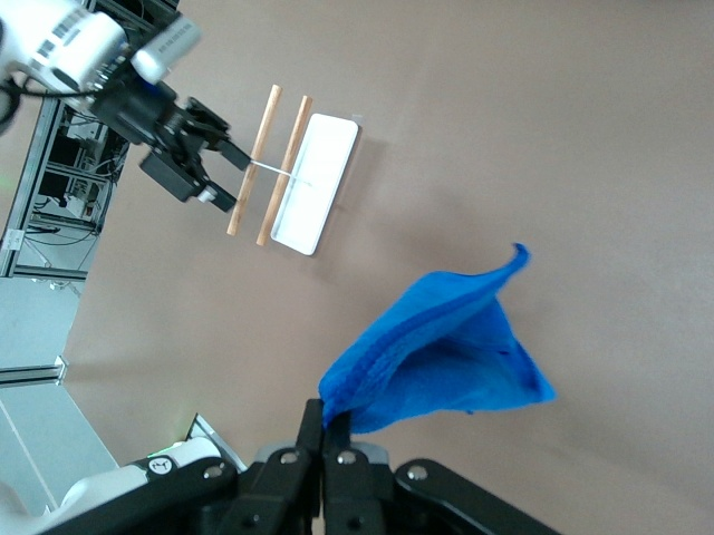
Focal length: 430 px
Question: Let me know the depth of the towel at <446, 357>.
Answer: 192 mm

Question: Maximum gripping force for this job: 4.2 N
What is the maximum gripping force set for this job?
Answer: 4.2 N

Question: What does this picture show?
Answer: A black gripper holds a blue cloth over a brownish surface, while another robot arm reaches toward a white item with two wooden rods.

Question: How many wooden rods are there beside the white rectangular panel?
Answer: Two

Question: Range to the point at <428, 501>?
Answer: 99 mm

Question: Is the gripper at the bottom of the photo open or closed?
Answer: Closed on a blue cloth

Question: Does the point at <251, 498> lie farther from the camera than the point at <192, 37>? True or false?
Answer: false

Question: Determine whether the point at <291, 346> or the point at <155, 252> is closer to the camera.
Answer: the point at <291, 346>

